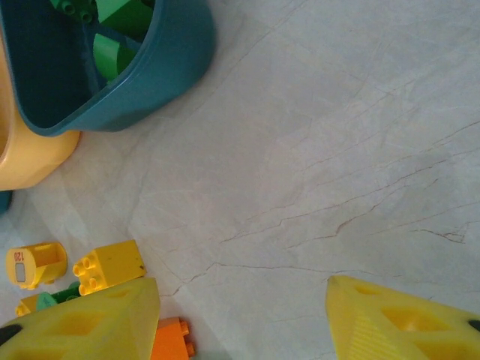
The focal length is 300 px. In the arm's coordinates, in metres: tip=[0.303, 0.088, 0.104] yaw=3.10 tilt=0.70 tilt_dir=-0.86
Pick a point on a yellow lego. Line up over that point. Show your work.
Yellow lego: at (110, 265)
Going straight down, the gripper lands at: (320, 244)
Gap right in the image ≈ -0.153 m
Gap up in the image ≈ -0.024 m
Image right, in the arm's axes = (cos(yaw), sin(yaw)) = (cos(3.10), sin(3.10)) = (-0.999, 0.042)
Image up, in the arm's axes = (-sin(yaw), cos(yaw)) = (-0.042, -0.999)
Move = gap right · image right + gap up · image up = -0.153 · (-0.999, 0.042) + (-0.024) · (-0.042, -0.999) = (0.154, 0.018) m
Target = tip + move = (0.303, 0.088) + (0.154, 0.018) = (0.457, 0.106) m
Length of the move = √(0.154² + 0.018²) = 0.155 m
Lined up to begin with (within 0.02 m)? 0.155 ≥ 0.02, so no
